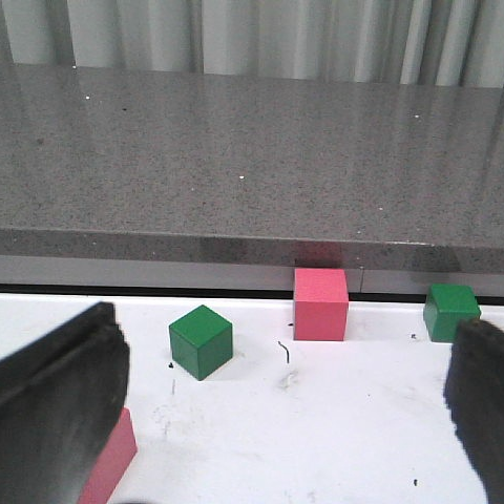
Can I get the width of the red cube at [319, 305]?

My estimate is 59 millimetres.

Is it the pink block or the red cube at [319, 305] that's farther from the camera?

The farther one is the red cube.

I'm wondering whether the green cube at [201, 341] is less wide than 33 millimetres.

Nope.

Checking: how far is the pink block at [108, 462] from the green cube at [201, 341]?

Roughly 138 millimetres in a straight line.

